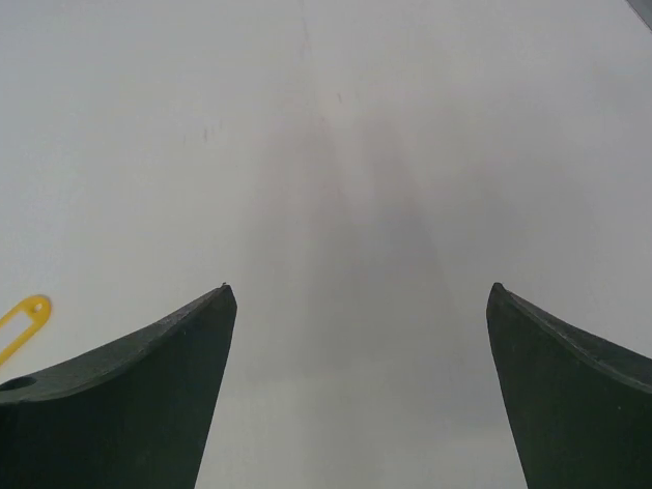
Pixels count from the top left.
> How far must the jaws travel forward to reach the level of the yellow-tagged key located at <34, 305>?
0.052 meters
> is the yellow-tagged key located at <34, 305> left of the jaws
yep
